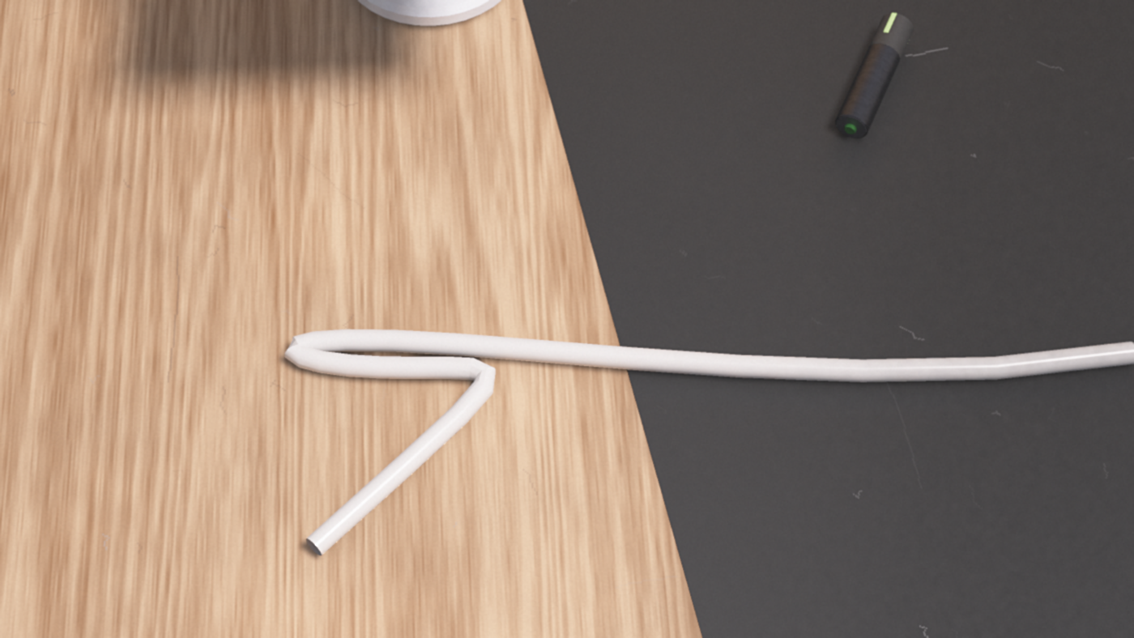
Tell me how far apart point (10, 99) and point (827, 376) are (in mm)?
267

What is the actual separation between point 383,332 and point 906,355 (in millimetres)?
148

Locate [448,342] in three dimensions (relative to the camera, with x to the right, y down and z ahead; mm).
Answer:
(-33, 7, 610)

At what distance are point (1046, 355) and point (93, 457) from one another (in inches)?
10.48

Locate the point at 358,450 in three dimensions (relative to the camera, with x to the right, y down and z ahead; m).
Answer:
(-0.058, 0.036, 0.599)

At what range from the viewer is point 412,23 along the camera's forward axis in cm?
67.9

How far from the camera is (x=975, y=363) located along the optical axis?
23.76 inches

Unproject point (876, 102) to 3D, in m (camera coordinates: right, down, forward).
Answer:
(0.093, -0.065, 0.653)

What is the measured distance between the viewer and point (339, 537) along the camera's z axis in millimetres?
580

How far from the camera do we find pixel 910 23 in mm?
669

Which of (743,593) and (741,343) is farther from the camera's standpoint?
(741,343)

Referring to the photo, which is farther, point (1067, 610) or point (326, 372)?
point (326, 372)

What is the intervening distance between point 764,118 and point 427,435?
151mm

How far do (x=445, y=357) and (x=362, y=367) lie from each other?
2.4 centimetres

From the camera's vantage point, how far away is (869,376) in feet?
1.981

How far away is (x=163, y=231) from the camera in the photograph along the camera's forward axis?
0.641 m

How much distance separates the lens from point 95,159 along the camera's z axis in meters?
0.656

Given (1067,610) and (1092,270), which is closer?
(1067,610)

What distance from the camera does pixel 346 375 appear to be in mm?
608

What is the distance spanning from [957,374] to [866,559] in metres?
0.062

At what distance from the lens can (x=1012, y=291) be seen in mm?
624
